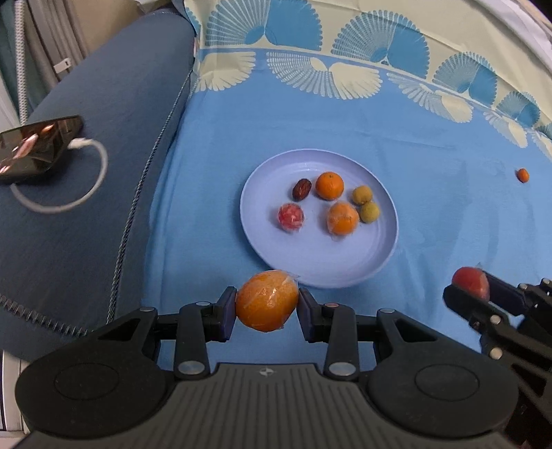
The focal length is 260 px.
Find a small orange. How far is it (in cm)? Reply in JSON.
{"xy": [330, 186], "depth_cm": 32.0}
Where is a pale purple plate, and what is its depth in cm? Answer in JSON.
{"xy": [323, 261], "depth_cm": 29.5}
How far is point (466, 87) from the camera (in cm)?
50.4
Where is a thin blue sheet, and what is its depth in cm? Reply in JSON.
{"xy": [464, 209], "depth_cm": 34.1}
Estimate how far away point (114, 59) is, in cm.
27.3
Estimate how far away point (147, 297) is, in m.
0.254
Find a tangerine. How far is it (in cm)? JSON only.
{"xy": [342, 220], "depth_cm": 28.8}
